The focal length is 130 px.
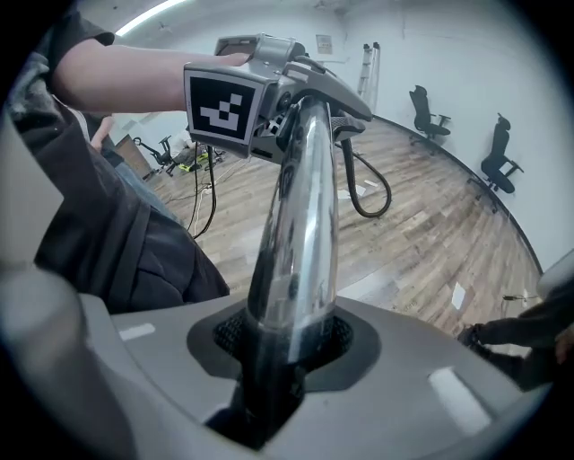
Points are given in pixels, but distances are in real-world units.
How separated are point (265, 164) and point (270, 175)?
0.285m

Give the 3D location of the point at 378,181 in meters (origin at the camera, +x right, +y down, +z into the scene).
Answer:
(0.933, -0.475, 1.202)

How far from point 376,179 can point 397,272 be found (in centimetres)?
95.3

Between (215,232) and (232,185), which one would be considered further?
(232,185)

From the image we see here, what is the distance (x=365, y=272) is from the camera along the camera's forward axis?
2.520ft

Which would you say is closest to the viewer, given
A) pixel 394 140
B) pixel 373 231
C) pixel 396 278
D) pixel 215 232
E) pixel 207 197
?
pixel 396 278

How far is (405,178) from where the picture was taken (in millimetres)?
1182

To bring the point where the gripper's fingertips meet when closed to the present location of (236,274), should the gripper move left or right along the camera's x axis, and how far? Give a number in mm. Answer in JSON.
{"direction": "left", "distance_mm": 343}

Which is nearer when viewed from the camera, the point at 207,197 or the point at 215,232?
the point at 215,232

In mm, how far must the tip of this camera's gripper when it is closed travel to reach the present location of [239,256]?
947

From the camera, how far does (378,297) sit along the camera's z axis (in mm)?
668

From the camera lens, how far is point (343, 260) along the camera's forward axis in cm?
83.9

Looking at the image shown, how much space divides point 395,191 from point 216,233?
1714mm

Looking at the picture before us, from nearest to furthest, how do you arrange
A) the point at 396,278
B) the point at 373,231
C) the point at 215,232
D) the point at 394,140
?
the point at 396,278
the point at 373,231
the point at 215,232
the point at 394,140

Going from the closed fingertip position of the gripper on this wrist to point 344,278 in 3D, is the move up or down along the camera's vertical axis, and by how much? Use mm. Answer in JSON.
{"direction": "down", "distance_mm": 257}

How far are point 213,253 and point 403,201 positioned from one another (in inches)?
67.28

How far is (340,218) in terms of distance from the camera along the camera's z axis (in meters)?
1.023

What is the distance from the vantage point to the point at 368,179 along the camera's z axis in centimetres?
123.4

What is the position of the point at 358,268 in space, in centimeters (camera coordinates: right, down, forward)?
(45.1, 25.3, 79.3)

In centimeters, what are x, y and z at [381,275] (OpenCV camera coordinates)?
(59.4, 29.7, 73.7)

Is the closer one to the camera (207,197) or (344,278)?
(344,278)

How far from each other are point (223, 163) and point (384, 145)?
247.2cm

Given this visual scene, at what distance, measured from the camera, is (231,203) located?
1.329 metres

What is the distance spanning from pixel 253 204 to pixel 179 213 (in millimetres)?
1004

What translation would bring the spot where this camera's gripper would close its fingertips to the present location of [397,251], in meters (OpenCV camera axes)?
(0.778, 0.108, 0.691)

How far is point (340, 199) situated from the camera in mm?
1132

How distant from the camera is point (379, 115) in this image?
2.323 m
